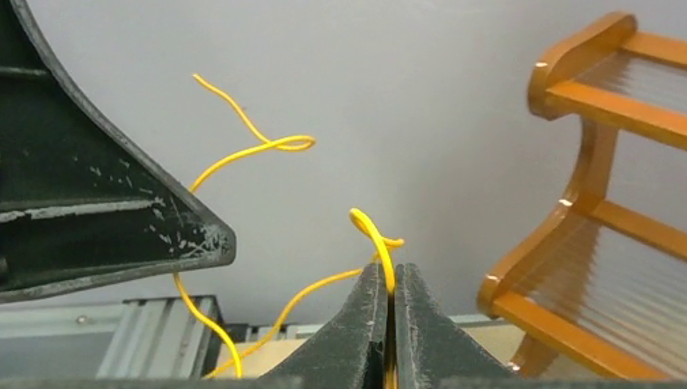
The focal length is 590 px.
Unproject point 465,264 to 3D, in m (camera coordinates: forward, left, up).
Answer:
(0.586, -0.124, -0.071)

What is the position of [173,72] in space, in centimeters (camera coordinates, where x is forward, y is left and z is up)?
(48.4, 13.3, 9.6)

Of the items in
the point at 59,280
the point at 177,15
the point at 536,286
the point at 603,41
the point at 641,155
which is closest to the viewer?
the point at 59,280

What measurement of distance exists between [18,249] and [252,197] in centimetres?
38.1

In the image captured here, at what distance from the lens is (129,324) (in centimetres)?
61.7

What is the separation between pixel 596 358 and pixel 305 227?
0.310m

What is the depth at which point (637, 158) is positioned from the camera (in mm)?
506

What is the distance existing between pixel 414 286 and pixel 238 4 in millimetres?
378

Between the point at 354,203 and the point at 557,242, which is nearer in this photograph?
the point at 557,242

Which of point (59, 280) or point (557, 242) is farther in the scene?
point (557, 242)

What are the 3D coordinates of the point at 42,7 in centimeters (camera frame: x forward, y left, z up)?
(45.7, 21.9, 13.7)

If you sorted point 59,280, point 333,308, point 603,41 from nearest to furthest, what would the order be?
point 59,280, point 603,41, point 333,308

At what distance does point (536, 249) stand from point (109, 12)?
355 millimetres

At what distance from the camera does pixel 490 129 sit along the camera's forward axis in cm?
49.9

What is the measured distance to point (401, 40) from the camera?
0.459 meters

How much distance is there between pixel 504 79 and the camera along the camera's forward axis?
1.548 feet

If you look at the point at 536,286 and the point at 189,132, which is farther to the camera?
the point at 189,132

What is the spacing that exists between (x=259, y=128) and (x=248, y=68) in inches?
2.12

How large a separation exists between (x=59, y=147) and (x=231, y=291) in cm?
46.2

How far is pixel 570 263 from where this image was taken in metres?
0.401

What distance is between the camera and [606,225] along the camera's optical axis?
42.4 centimetres

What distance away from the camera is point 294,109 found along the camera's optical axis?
0.498 m

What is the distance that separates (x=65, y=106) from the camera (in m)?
0.178
